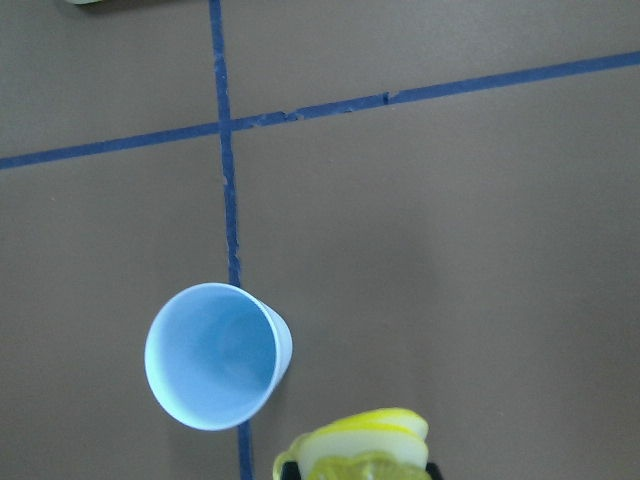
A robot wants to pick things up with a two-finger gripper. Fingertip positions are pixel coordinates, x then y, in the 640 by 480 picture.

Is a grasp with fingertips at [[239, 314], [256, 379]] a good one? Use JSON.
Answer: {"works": false, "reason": "too_narrow"}

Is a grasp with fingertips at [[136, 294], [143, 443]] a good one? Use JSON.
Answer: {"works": false, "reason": "misses"}

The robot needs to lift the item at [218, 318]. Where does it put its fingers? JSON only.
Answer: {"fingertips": [[238, 283], [257, 413]]}

